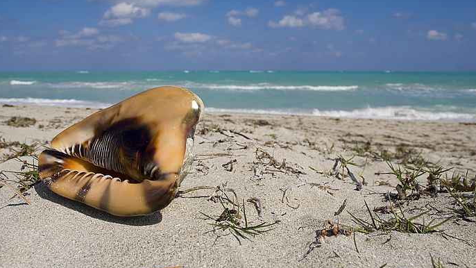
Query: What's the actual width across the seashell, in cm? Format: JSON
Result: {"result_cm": 12.6}
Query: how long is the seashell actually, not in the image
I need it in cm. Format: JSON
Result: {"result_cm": 18.8}
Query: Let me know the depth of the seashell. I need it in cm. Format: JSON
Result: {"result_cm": 46.2}
